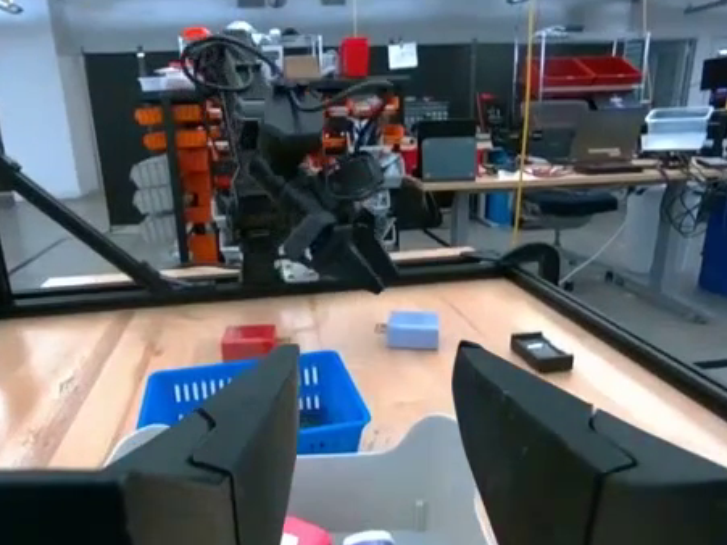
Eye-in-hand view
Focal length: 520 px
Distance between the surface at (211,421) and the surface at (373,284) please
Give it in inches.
18.9

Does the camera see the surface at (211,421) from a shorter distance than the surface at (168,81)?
yes

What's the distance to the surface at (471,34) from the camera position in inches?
191.3

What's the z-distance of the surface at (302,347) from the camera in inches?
22.3

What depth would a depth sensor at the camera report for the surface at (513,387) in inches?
3.3

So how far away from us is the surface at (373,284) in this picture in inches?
21.5

